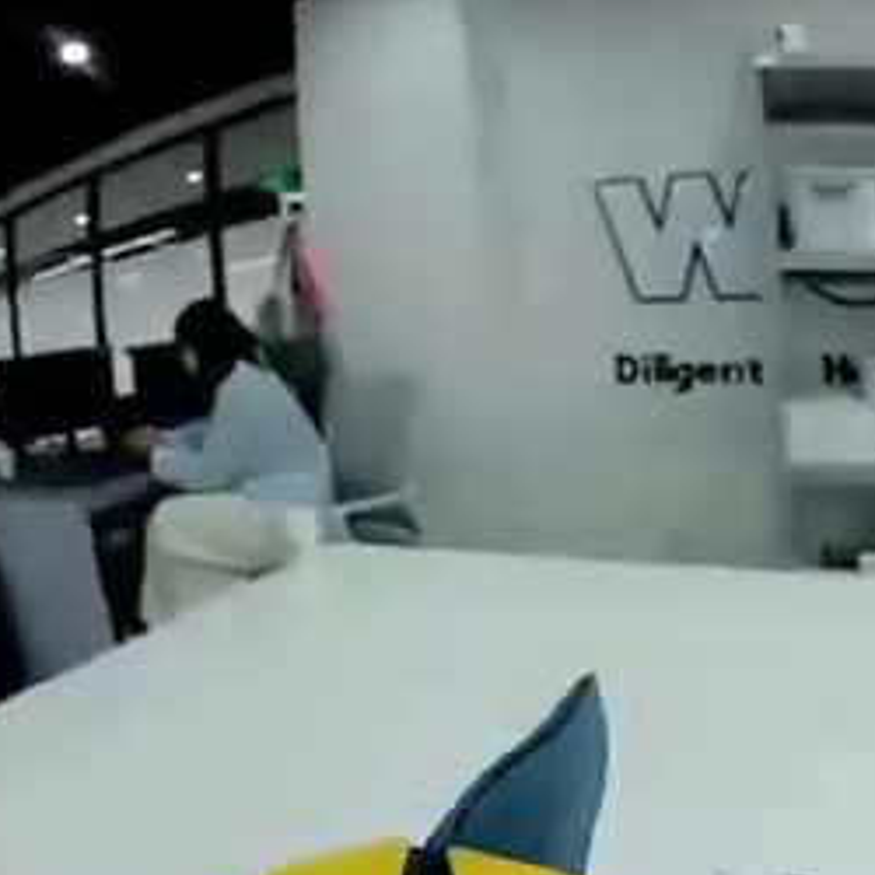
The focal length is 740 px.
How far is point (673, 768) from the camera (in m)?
0.496
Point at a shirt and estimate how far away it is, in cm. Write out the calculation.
Position in the image: (257, 446)
Endpoints: (239, 491), (259, 370)
Span in pixels = sqrt((259 - 239)^2 + (491 - 370)^2) = 123 px
True span: about 35.6 cm
Distance from the camera = focal length * true span / span in pixels = 740 * 35.6 / 123 = 214.2 cm
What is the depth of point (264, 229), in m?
3.507
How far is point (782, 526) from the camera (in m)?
2.309
